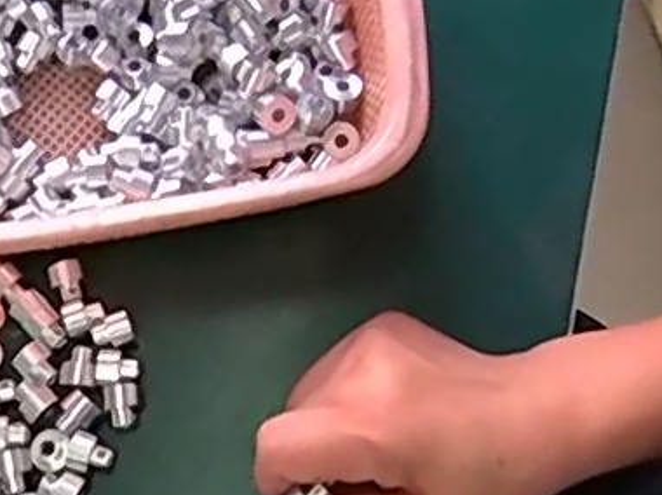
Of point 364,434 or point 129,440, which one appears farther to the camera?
point 129,440

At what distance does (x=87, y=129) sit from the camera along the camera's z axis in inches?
18.07

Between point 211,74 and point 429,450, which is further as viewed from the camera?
point 211,74

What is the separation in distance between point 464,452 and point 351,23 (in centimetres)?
20.2

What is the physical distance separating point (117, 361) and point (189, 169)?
87 millimetres

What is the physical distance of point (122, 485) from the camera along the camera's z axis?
0.42 metres

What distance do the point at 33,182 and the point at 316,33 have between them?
145 millimetres

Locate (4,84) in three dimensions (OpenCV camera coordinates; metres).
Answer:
(-0.150, -0.075, 0.453)

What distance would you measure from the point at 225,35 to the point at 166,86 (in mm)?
36

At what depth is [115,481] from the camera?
41.6 centimetres

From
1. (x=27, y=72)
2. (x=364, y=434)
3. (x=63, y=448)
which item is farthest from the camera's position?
(x=27, y=72)

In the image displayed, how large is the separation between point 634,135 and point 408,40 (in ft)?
4.22

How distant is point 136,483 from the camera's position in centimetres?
41.7

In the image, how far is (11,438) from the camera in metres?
0.41

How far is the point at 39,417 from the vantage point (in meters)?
0.42

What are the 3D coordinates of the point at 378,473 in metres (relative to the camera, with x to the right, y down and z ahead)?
(0.017, 0.080, 0.365)

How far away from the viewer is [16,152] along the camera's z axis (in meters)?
0.44

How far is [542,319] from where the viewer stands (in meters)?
0.47

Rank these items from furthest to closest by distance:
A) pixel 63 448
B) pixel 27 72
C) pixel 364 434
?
pixel 27 72, pixel 63 448, pixel 364 434

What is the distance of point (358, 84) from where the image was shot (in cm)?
45.1

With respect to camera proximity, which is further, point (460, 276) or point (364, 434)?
point (460, 276)

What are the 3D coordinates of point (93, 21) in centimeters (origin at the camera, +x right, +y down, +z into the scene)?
(-11.2, -10.7, 46.7)

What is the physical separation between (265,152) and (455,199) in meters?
0.09
